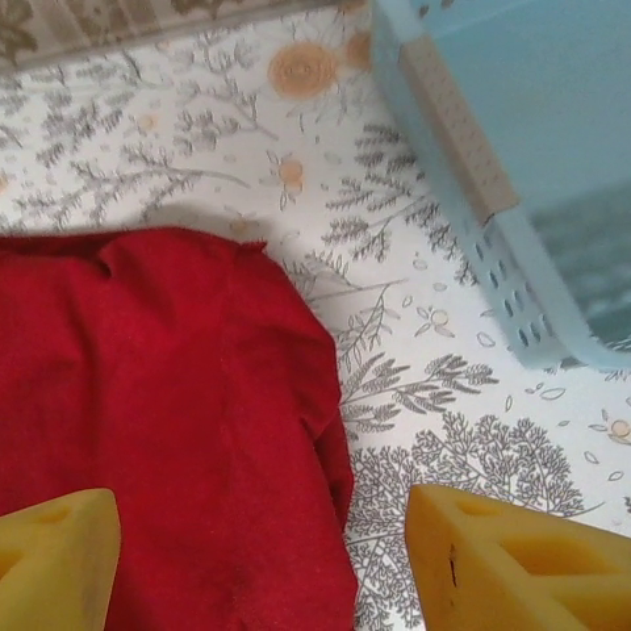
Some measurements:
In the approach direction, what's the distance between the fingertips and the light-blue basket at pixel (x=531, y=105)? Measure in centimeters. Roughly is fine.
22 cm
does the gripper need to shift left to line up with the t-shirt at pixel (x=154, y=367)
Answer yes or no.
Yes
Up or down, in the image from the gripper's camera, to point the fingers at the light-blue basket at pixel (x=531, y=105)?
Up
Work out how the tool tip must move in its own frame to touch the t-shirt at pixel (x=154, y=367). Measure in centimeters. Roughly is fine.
Left: 5 cm; down: 6 cm; forward: 15 cm
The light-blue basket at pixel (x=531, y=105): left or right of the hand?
Right
